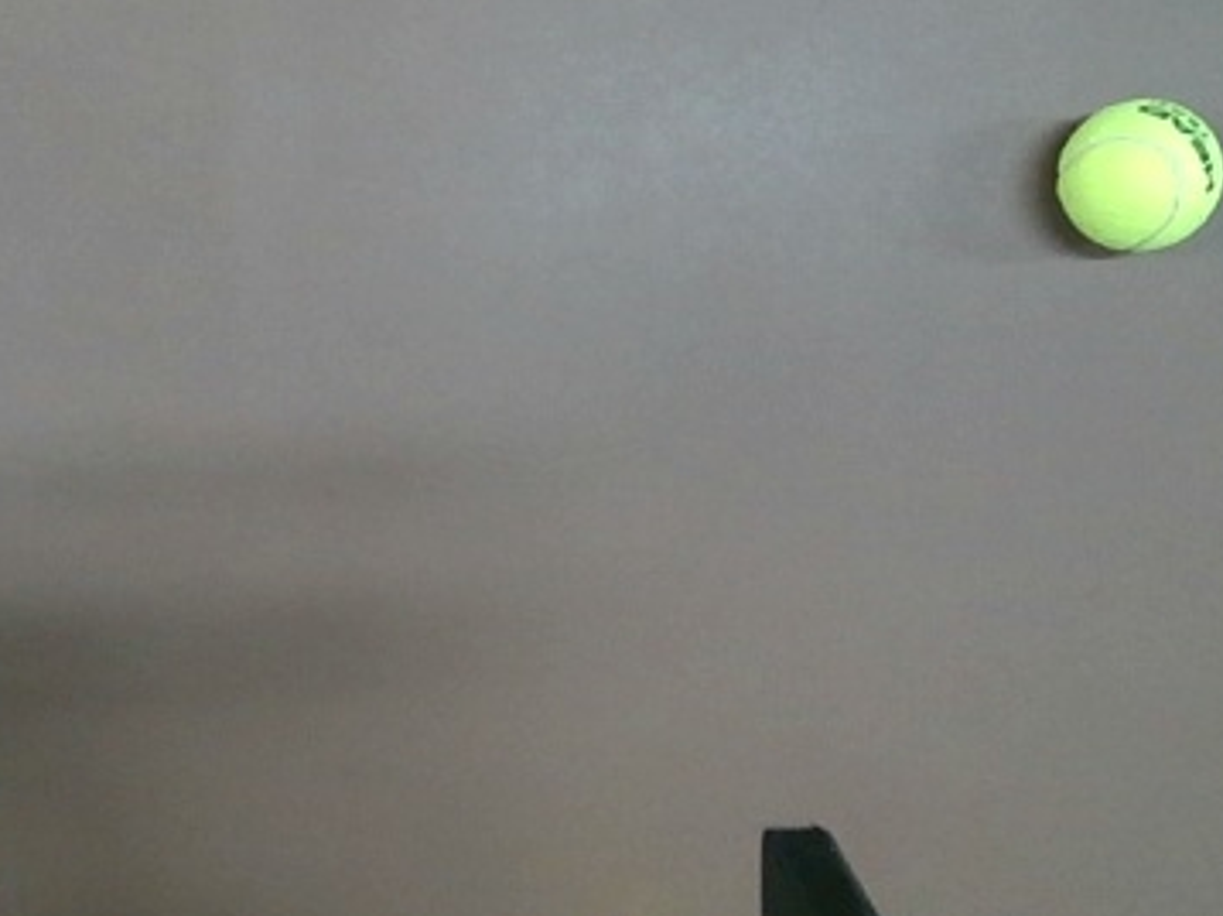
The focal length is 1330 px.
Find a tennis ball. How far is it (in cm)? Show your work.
Position in the image: (1142, 179)
Opposite edges: (1141, 100), (1141, 251)
Apparent size = 251 − 100 = 151 px
Actual size ≈ 6.5 cm
Distance from the camera = focal length × actual size ÷ apparent size = 1330 × 6.5 ÷ 151 = 57.3 cm
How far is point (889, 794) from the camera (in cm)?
64.7
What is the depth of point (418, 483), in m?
0.641
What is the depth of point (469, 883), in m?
0.659
